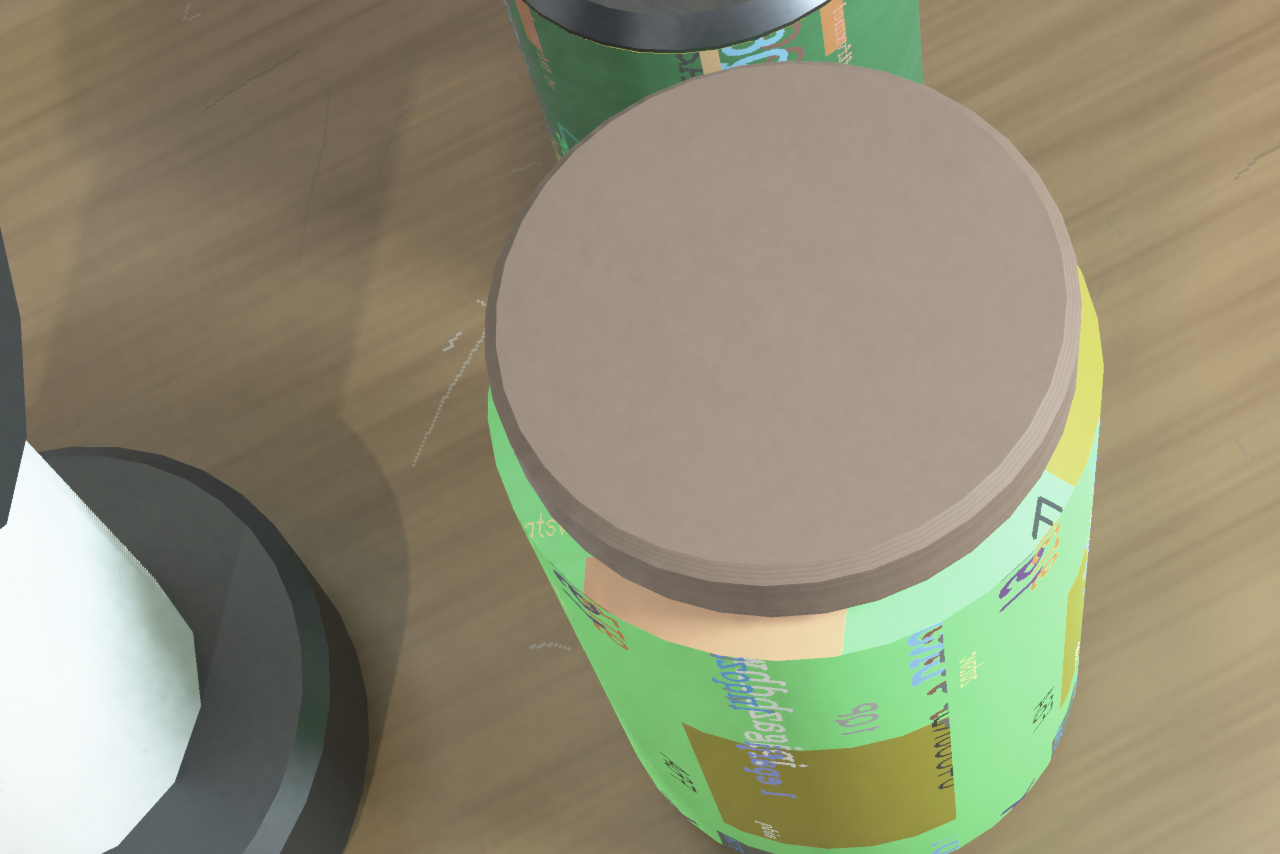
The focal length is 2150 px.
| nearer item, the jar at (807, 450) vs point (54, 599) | The jar at (807, 450). |
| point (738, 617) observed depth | 28.5 cm. |
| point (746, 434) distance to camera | 27.9 cm. |
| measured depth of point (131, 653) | 35.9 cm. |
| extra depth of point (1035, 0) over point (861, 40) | 10.5 cm. |
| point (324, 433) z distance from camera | 45.1 cm. |
